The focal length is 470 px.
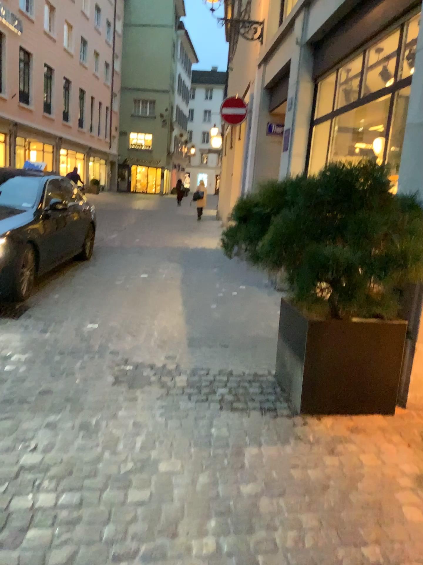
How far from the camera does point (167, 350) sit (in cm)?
388

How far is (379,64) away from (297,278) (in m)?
2.66

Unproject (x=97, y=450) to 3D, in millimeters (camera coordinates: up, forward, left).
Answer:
(-874, 2352, 573)

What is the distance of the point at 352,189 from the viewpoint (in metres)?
2.53

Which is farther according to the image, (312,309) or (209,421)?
(209,421)

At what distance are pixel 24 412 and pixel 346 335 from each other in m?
1.92

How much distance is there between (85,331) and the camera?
4.29 meters

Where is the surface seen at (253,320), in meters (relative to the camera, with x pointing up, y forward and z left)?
(-0.46, 4.91, -0.45)

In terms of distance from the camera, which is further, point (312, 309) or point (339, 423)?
point (339, 423)

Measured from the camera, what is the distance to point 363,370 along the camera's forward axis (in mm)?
2779

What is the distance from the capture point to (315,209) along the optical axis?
255 cm

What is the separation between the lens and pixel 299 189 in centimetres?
265

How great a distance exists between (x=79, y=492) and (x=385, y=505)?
133cm

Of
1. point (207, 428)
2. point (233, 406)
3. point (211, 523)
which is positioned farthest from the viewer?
point (233, 406)

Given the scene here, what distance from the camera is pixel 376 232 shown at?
2502mm

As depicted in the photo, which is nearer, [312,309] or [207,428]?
[312,309]

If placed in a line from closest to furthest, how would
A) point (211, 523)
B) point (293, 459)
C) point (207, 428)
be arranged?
point (211, 523), point (293, 459), point (207, 428)

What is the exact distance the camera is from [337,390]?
2.79m

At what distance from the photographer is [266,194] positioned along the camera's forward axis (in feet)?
9.51

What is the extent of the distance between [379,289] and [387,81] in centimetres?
232

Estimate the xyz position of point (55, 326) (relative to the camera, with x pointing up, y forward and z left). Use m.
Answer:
(-0.47, 4.40, 1.46)

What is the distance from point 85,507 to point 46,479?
290mm

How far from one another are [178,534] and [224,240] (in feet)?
5.33
